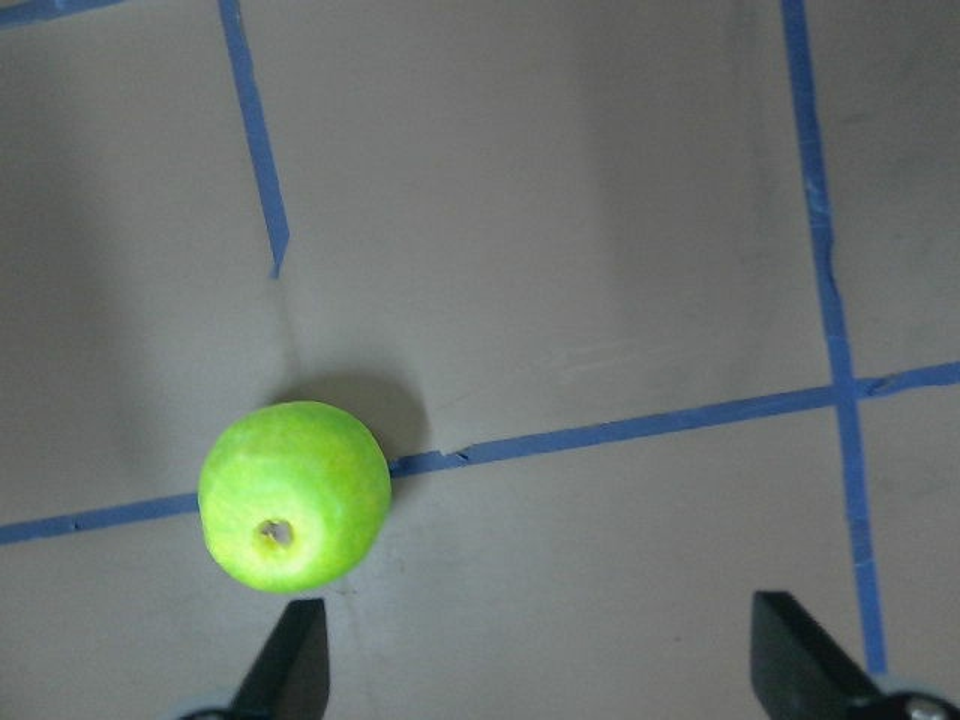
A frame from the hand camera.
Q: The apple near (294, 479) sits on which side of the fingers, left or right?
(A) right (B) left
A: (B) left
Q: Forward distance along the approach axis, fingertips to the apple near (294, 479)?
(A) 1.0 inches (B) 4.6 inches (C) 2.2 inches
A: (B) 4.6 inches
